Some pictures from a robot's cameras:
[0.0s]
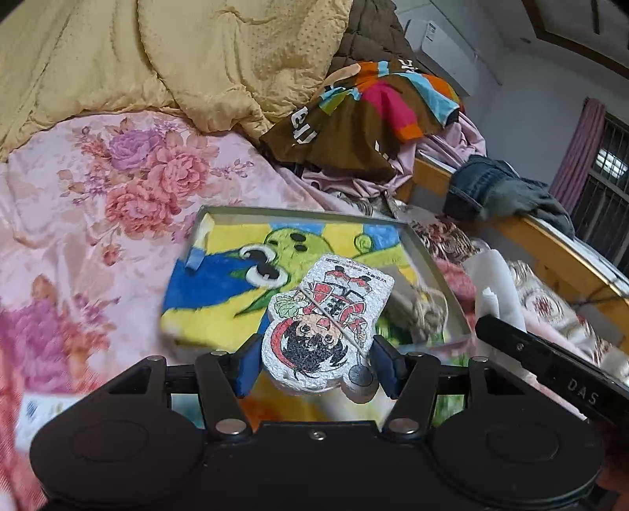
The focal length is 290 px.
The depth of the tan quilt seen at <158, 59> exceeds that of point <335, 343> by 38.2 cm.
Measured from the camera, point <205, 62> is 64.1 cm away.
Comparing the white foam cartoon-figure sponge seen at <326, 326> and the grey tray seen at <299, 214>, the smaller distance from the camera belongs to the white foam cartoon-figure sponge.
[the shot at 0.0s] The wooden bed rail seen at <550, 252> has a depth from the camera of 43.3 cm.
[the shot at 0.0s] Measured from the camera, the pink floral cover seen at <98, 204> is 39.7 cm away.
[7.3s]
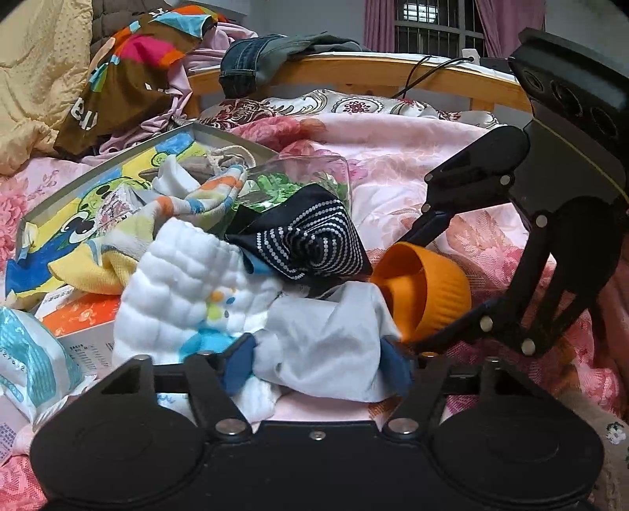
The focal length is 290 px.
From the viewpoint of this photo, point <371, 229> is 25.1 cm away.
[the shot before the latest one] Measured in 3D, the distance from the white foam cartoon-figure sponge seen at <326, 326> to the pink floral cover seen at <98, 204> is 47.9 cm.
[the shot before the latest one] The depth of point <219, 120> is 58.1 cm.
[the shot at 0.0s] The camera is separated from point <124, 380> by 7.3 cm.
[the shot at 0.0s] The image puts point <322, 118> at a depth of 64.5 cm.
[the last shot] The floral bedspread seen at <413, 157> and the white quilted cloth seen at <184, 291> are 31.6 cm apart.
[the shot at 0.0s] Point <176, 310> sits 26.6 cm from the camera.
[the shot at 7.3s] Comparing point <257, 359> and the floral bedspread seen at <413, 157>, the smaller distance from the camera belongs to point <257, 359>.
